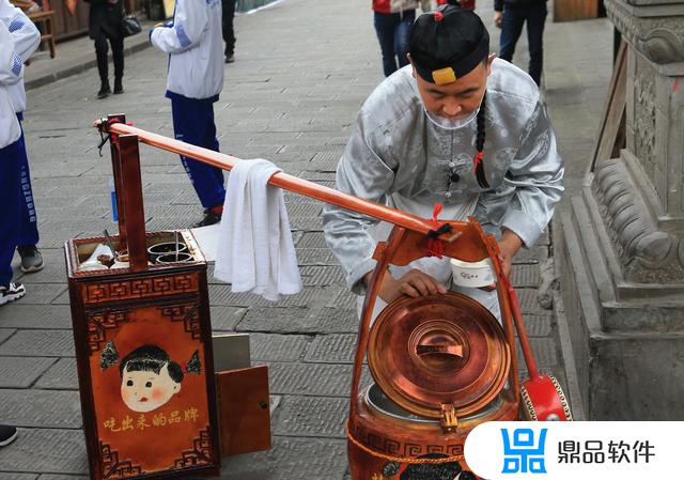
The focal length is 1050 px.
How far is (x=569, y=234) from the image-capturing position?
445cm

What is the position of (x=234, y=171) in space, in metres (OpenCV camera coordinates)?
(-0.29, -0.18, 2.78)

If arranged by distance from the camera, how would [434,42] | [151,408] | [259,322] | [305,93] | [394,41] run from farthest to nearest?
[305,93] > [394,41] > [259,322] > [151,408] > [434,42]

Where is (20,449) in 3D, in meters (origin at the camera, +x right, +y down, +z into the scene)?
(-1.18, 0.77, 3.83)

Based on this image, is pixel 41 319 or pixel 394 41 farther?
pixel 394 41

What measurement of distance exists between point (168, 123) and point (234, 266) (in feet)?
24.2

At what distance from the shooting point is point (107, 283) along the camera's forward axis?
10.6 feet

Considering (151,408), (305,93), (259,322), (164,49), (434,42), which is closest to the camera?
(434,42)

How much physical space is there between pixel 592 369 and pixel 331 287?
2.03 metres

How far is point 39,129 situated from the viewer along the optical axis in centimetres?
1007

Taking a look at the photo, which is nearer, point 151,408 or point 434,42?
point 434,42

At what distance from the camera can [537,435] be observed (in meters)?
2.55

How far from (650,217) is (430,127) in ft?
3.88

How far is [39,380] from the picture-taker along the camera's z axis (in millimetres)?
4438

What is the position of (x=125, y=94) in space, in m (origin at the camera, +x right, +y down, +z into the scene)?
(-2.46, -1.65, 11.88)

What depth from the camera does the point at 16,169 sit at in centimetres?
537

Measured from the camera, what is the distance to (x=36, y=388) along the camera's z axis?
171 inches

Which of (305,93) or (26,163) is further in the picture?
(305,93)

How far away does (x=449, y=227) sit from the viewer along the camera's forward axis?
2551 mm

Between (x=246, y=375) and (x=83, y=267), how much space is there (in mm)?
664

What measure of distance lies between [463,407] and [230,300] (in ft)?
9.16

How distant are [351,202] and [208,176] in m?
3.93

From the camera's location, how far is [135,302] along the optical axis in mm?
3273
